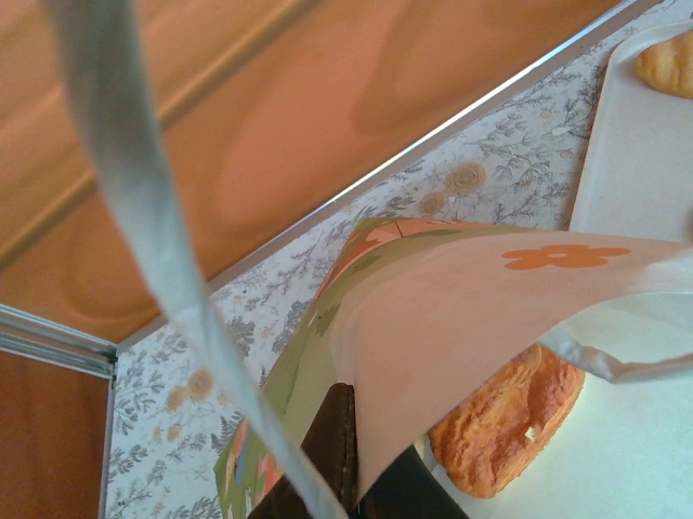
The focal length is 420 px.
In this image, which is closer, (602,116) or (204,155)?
(602,116)

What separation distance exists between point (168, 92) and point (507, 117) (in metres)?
0.329

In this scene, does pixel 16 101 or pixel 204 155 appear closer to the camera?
pixel 16 101

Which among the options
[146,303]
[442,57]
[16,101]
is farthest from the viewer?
[146,303]

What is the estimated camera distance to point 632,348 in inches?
10.78

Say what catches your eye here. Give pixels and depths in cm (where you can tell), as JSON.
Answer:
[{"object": "flaky golden pastry", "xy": [504, 422], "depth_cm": 24.8}, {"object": "cord handle", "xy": [141, 216]}]

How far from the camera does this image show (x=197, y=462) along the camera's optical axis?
16.59 inches

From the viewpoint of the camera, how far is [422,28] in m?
0.407

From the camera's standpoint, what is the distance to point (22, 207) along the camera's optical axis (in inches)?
16.89

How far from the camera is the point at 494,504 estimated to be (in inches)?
10.86

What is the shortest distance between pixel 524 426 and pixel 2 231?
52.5cm

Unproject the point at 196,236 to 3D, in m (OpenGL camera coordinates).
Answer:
(-0.186, 0.027, -0.521)

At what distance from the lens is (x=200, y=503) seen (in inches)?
15.61

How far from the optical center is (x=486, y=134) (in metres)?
0.427

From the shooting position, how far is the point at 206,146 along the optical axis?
439mm

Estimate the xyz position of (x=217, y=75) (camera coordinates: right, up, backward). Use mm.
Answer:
(-120, 170, -389)

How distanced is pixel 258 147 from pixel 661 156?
36.6 centimetres

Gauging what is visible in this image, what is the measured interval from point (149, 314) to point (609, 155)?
0.581 m
